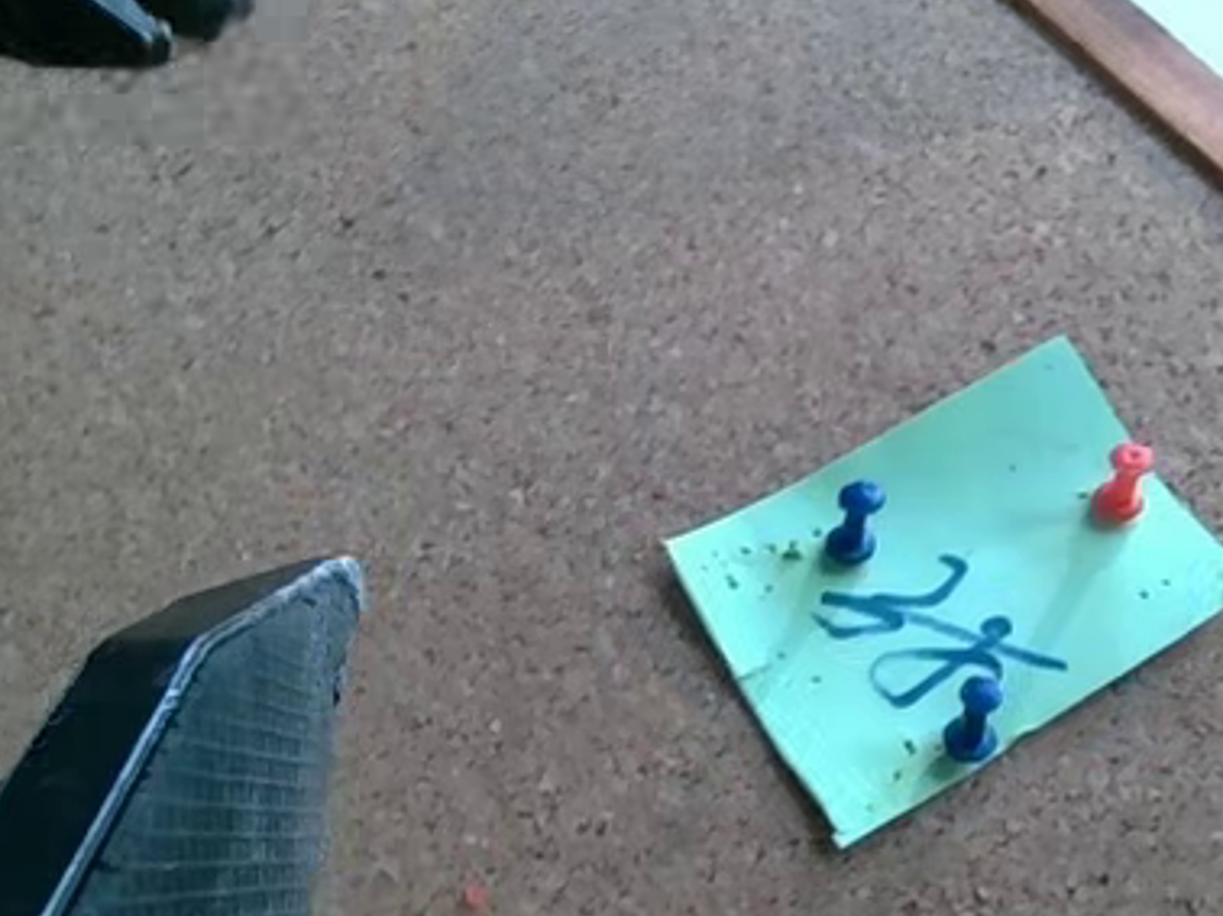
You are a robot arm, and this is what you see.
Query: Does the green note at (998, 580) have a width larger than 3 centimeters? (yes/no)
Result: yes
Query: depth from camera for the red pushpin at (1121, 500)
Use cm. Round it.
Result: Depth: 20 centimeters.
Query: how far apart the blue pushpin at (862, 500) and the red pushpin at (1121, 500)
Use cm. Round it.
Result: The distance is about 4 centimeters.
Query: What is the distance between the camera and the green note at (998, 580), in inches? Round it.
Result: About 8 inches from the camera.
